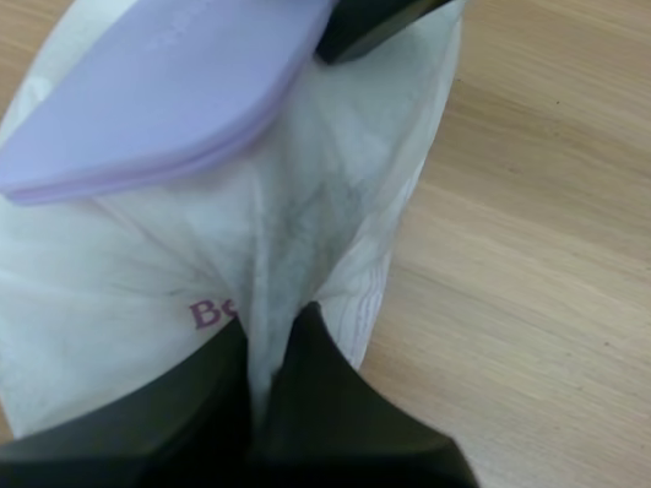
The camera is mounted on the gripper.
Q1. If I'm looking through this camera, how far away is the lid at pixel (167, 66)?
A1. About 4.2 inches

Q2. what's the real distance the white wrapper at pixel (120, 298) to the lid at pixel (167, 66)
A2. About 3.0 inches

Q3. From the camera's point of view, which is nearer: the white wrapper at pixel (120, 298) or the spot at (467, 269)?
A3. The white wrapper at pixel (120, 298)

